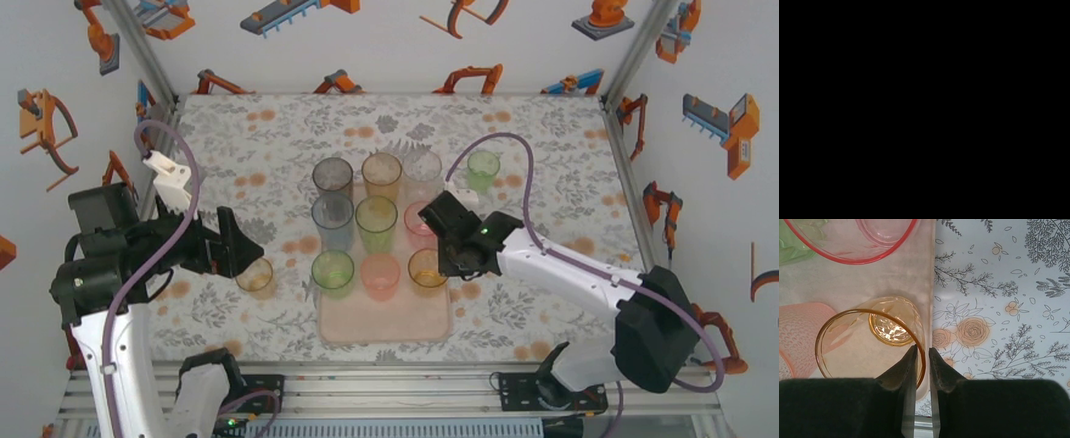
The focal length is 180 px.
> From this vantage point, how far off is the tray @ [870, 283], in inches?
~7.9 in
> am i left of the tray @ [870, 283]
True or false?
false
